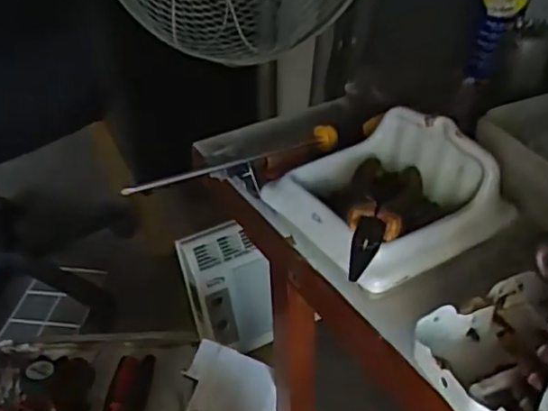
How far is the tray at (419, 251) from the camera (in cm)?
48.0
